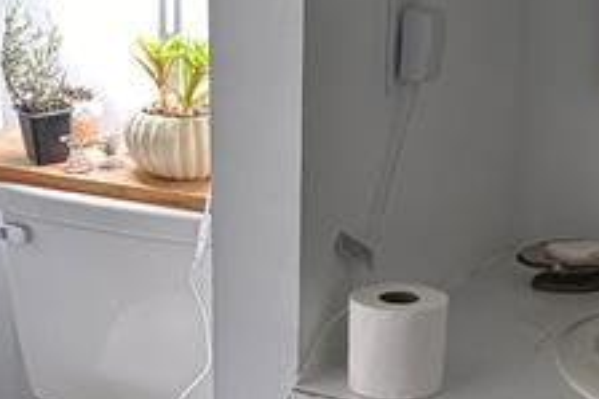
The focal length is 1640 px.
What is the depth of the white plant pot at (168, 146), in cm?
240.0
